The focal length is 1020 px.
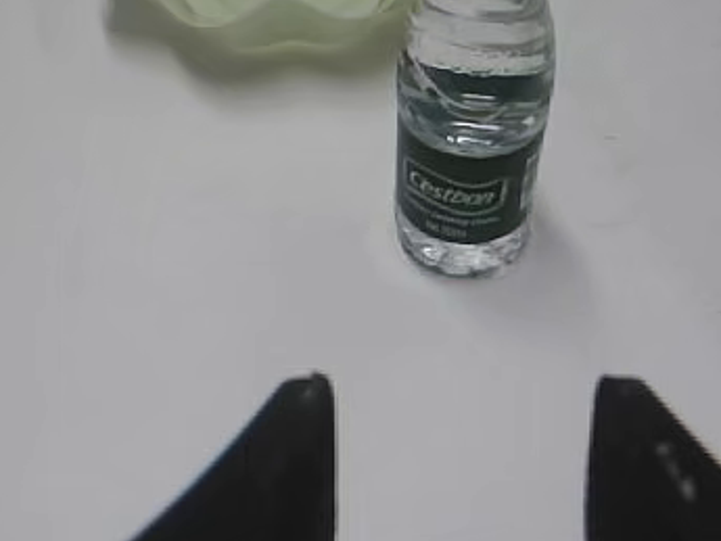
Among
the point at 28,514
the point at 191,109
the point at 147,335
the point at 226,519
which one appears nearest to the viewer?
the point at 226,519

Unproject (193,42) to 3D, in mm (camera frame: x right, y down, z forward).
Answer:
(-85, -116, 522)

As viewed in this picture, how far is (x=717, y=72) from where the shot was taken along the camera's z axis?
50.6 cm

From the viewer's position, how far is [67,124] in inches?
19.27

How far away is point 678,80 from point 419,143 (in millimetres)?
192

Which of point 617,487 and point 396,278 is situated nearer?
point 617,487

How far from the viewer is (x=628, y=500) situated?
0.324 feet

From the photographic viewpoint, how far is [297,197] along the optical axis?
461 millimetres

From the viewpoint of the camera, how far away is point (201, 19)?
18.70 inches

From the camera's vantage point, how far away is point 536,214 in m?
0.45

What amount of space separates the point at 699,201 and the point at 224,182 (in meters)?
0.21

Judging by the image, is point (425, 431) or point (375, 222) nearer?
point (425, 431)

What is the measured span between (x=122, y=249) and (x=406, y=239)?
12.0cm

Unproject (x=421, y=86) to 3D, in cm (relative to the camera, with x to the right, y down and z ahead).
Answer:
(2.1, -6.5, 35.7)

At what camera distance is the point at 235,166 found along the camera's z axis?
47.2cm

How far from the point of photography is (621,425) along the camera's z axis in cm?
10.3

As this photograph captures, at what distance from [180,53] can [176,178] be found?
85mm

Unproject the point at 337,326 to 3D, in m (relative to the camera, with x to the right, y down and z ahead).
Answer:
(-0.009, 0.023, 0.420)

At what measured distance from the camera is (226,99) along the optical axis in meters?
0.50

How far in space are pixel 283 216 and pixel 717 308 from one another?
0.19 m

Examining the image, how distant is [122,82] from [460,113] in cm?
21.4

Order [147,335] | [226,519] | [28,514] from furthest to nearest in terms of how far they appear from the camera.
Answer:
[147,335] > [28,514] > [226,519]

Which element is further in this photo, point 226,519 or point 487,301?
point 487,301
